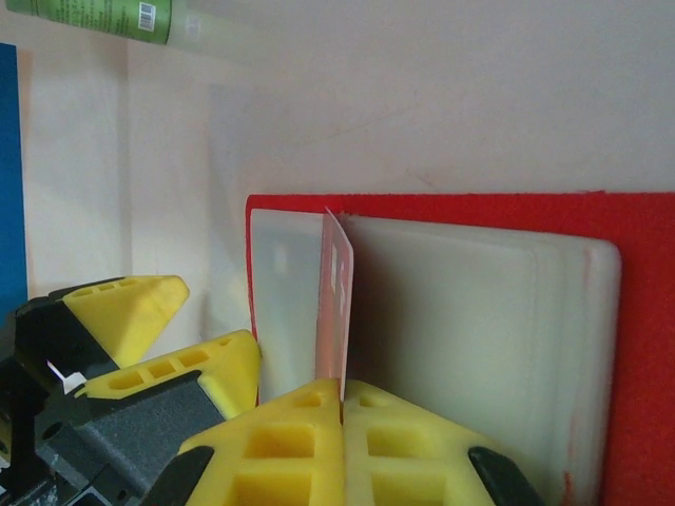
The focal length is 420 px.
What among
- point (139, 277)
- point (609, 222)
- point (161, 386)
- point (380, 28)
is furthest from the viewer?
point (139, 277)

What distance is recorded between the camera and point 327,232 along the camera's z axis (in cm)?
12.2

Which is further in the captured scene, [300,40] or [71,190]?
[71,190]

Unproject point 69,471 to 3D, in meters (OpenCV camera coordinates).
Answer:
(-0.079, 0.065, 0.122)

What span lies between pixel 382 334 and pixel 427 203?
3.7 cm

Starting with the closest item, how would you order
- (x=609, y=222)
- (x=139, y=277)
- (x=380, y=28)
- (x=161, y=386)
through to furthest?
(x=609, y=222)
(x=380, y=28)
(x=161, y=386)
(x=139, y=277)

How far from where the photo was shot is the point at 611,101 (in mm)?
64

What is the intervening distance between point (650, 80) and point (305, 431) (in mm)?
77

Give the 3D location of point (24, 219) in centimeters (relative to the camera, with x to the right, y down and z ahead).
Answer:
(-41.8, -4.5, 55.2)

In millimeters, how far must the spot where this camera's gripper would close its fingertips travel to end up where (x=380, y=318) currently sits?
26

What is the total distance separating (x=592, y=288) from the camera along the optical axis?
6.6 cm

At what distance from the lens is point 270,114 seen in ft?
0.571

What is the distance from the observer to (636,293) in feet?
0.200

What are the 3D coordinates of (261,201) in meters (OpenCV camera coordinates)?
(-0.031, -0.022, 0.175)

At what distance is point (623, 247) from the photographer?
62mm

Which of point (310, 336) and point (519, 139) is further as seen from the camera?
point (310, 336)

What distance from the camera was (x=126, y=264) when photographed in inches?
24.48

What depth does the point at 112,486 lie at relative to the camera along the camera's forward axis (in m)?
0.130

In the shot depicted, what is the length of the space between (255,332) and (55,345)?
0.121m

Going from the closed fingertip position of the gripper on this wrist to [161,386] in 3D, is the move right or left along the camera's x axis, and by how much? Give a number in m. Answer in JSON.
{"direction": "left", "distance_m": 0.058}

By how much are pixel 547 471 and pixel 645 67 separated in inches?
2.63

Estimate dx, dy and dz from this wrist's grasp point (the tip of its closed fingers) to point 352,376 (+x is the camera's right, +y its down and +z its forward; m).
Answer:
(0.004, 0.002, 0.025)

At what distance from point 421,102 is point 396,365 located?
0.216ft

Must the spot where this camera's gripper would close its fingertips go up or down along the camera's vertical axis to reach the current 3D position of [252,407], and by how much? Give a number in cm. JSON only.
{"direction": "down", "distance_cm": 2.5}

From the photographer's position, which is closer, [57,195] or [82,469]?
[82,469]

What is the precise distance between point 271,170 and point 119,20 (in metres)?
0.246

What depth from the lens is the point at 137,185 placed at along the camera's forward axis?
1.705 feet
